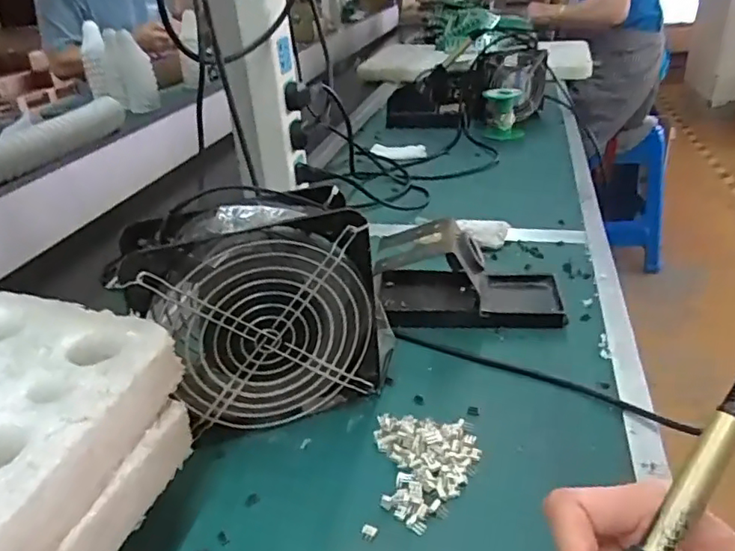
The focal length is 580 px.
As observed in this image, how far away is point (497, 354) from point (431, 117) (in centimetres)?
71.1

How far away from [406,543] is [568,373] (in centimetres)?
18.5

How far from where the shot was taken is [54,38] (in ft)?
6.041

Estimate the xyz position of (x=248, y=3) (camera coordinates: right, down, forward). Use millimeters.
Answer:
(-115, -263, 562)

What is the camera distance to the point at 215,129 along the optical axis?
2.378 feet

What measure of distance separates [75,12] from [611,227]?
1.896 m

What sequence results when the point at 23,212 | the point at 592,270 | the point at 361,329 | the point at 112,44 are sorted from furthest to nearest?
the point at 112,44 → the point at 23,212 → the point at 592,270 → the point at 361,329

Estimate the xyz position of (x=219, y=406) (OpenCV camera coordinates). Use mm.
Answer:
(-97, 86, 383)

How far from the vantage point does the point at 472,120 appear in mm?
1045

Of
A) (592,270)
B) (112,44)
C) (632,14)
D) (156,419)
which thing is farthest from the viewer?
(632,14)

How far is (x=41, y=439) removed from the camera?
24.5 cm

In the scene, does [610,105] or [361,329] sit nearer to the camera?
[361,329]

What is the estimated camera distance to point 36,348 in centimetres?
29.5

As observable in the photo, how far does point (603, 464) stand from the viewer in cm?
35.6

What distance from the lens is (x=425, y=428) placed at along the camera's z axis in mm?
385

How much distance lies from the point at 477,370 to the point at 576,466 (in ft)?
0.342

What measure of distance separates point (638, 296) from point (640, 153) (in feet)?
1.574

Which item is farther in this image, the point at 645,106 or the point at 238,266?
the point at 645,106

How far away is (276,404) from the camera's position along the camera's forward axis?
395 mm

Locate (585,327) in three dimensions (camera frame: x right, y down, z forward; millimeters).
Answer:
(181, 43, 482)

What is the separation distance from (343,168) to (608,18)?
1249 millimetres

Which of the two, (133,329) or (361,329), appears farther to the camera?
(361,329)

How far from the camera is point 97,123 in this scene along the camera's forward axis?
1.118 metres
